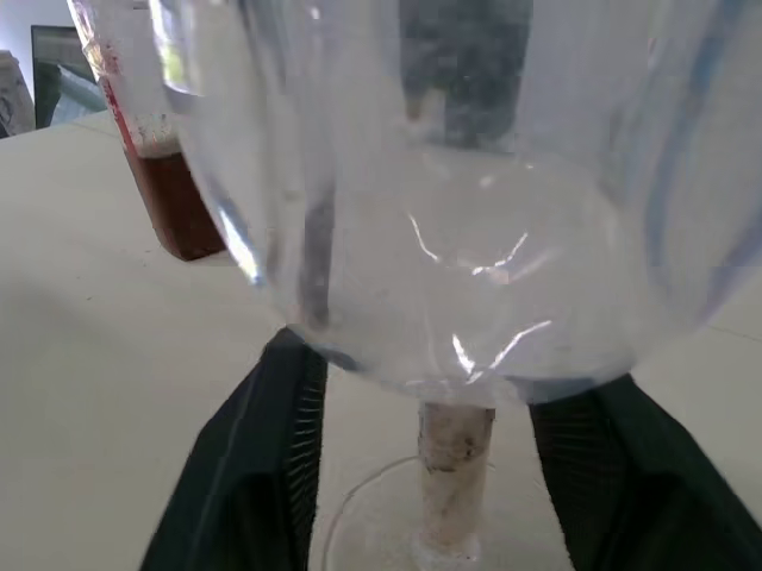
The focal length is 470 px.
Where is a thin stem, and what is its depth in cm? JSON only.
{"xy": [455, 474], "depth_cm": 9.5}
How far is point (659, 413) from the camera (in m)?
0.068
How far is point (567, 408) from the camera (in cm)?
7.2
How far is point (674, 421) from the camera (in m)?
0.068
